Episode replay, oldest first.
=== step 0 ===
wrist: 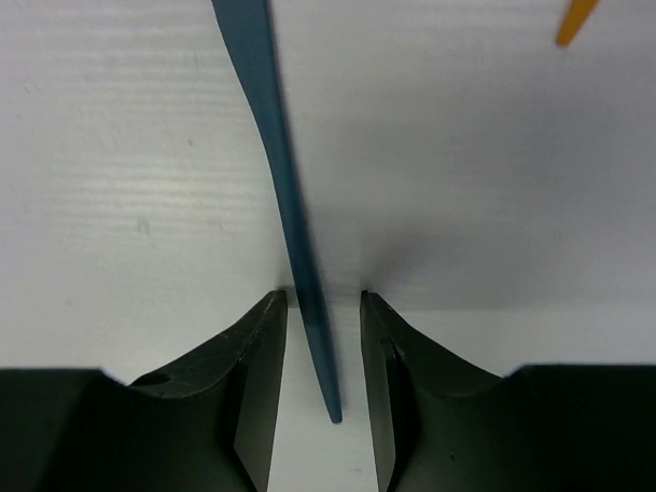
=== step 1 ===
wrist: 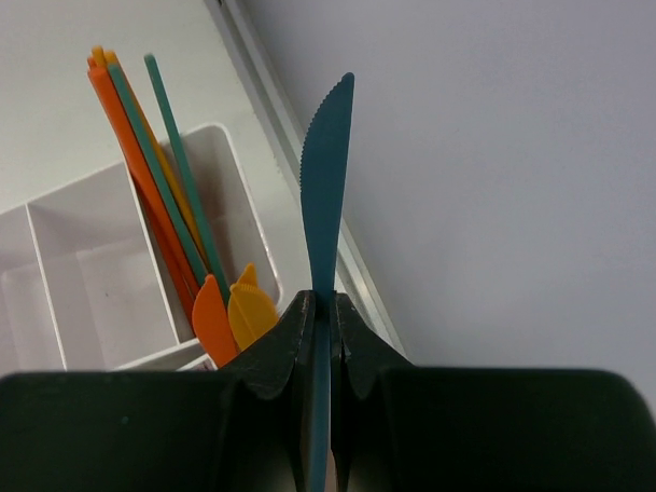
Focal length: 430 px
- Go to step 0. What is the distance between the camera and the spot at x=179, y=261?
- 14.3 cm
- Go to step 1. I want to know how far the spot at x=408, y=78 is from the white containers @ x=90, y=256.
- 24.0 cm
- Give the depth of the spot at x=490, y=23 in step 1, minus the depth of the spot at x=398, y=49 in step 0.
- 9.3 cm
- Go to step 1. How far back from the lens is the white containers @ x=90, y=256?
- 28.3 cm
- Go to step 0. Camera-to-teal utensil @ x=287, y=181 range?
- 12.6 cm
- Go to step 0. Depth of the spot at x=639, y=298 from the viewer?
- 14.4 cm
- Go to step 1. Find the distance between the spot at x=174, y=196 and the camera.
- 21.4 cm
